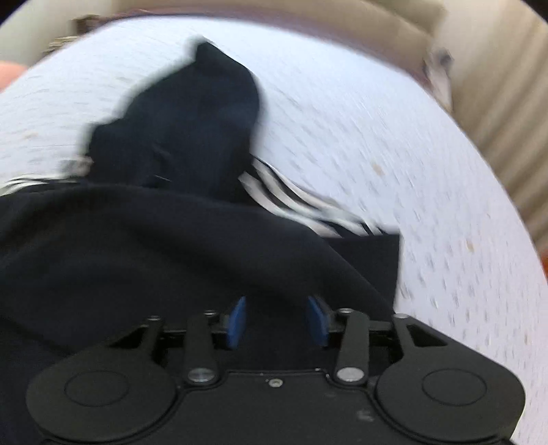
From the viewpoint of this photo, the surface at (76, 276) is 17 centimetres away.
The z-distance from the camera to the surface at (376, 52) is 106 centimetres.
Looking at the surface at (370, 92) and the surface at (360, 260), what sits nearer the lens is the surface at (360, 260).
